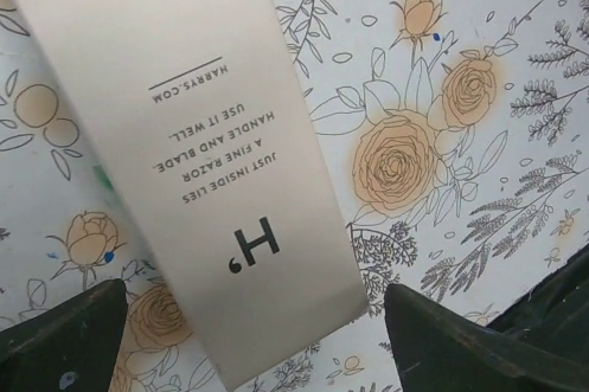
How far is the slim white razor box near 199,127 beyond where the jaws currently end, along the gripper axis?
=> ~0.6 in
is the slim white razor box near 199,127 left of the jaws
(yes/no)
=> Yes
